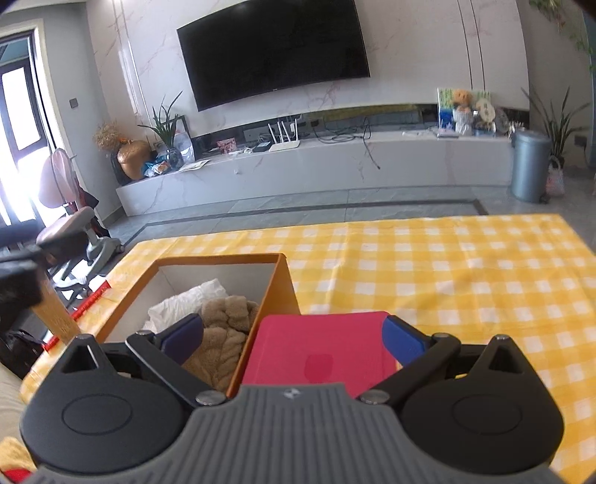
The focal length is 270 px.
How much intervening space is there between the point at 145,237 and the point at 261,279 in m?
1.71

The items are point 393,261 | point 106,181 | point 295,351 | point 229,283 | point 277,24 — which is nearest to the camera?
point 295,351

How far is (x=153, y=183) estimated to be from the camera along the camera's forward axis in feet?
6.32

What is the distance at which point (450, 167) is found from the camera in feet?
4.48

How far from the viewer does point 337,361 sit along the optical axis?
0.20m

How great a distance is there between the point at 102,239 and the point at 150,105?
3.609 ft

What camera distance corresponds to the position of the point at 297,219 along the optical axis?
4.765ft

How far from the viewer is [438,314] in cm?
34.1

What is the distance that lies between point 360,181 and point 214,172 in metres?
0.94

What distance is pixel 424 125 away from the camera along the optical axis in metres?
1.48

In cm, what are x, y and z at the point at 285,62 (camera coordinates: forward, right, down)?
(137.0, -4.3, -110.3)

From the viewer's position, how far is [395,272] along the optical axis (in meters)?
0.43

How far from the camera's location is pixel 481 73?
1157 mm

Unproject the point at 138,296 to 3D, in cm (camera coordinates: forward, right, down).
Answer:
(36.0, -22.5, 6.7)

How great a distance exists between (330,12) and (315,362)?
1691mm

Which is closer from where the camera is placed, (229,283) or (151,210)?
(229,283)

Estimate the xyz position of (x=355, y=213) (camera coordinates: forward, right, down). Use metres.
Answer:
(1.385, 0.316, -0.186)

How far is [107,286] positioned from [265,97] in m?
1.53

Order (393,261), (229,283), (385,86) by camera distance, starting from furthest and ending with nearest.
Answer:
1. (385,86)
2. (393,261)
3. (229,283)

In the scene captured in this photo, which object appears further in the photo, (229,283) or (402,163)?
(402,163)

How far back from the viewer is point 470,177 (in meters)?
1.35

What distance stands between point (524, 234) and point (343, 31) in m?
1.42

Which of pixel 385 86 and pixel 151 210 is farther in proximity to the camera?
pixel 151 210
